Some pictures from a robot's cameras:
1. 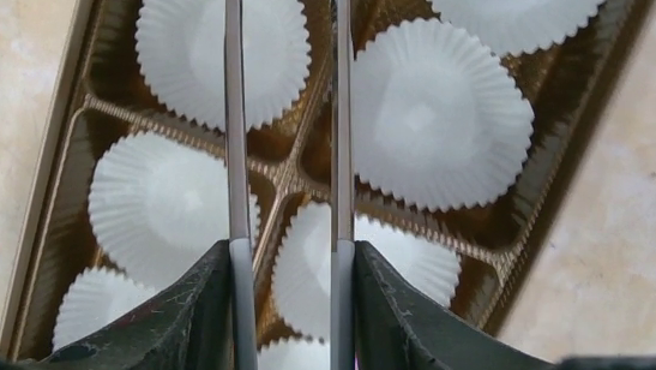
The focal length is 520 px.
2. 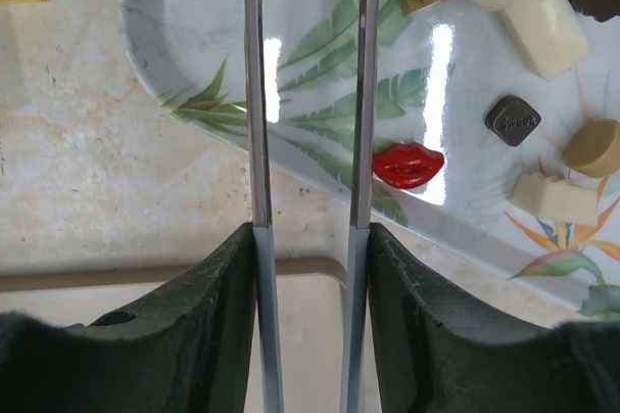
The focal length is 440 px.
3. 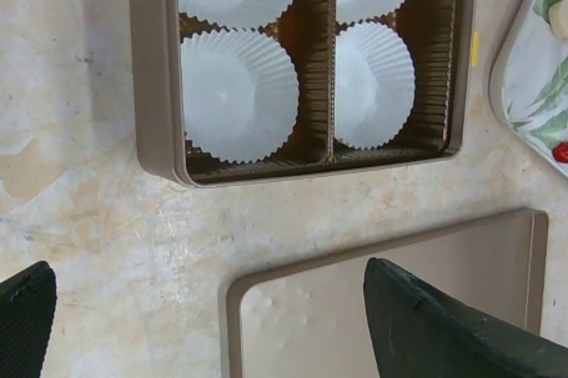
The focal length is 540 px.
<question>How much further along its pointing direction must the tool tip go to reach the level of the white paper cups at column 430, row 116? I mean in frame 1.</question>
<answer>Approx. 0.100 m.</answer>
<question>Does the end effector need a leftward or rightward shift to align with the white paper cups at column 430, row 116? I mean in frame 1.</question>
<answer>Going by the photo, right.</answer>
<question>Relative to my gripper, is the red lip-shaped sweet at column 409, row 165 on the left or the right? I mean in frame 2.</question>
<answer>Right, judging by the image.</answer>
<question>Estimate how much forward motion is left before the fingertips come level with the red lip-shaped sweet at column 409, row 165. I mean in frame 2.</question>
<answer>0.045 m or so.</answer>
